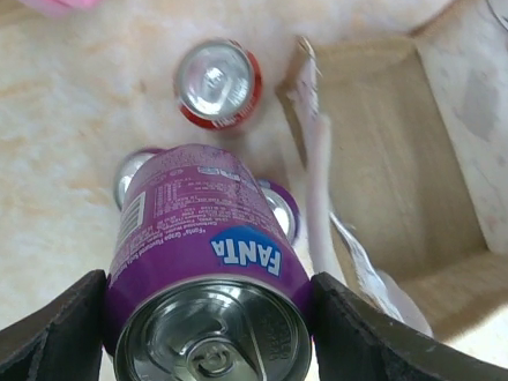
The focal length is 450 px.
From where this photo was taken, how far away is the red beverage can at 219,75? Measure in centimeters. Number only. 31
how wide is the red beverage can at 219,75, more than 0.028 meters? yes
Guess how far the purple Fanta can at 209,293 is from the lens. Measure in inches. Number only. 5
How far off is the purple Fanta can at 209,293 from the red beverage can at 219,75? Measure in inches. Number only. 9
